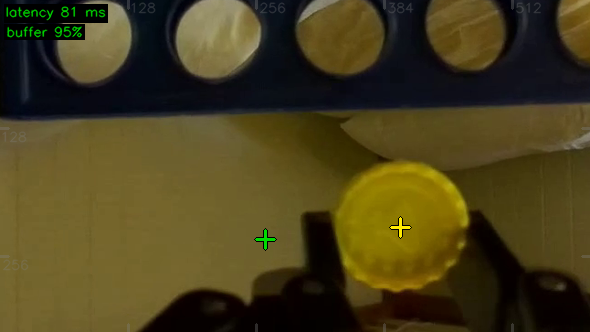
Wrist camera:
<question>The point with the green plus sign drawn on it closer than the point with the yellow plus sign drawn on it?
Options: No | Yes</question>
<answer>No</answer>
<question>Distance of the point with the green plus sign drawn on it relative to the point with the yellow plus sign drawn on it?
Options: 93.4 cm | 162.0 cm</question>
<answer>162.0 cm</answer>
